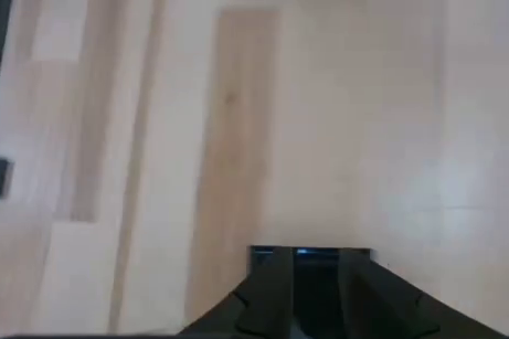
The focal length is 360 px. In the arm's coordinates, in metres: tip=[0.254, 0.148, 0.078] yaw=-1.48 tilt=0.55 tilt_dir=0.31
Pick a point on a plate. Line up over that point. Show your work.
Plate: pixel (309, 263)
Going straight down, the gripper lands at: (323, 264)
Error right in the image ≈ -0.007 m
Error up in the image ≈ 0.001 m
Image right, in the arm's axes = (cos(yaw), sin(yaw)) = (cos(-1.48), sin(-1.48)) = (0.091, -0.996)
Image up, in the arm's axes = (-sin(yaw), cos(yaw)) = (0.996, 0.091)
Move = error right × image right + error up × image up = -0.007 × (0.091, -0.996) + 0.001 × (0.996, 0.091) = (0.000, 0.007) m
Goal = tip + move = (0.254, 0.148) + (0.000, 0.007) = (0.254, 0.155) m
Distance to move = √(0.000² + 0.007²) = 0.007 m
Lined up already (within 0.02 m)? 0.007 < 0.02, so yes
